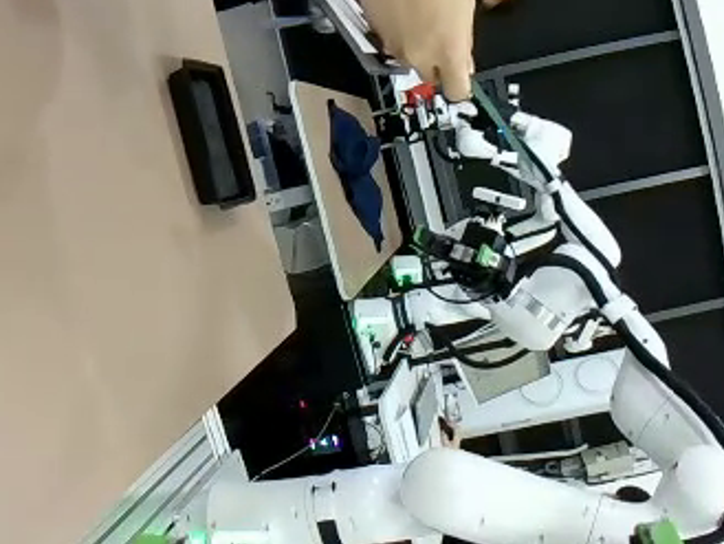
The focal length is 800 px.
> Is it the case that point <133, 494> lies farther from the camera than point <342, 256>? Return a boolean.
False
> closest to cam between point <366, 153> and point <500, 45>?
point <366, 153>
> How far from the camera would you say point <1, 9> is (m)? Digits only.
0.60
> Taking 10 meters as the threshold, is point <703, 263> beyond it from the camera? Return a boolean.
False
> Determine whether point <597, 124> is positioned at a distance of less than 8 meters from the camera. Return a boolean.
True
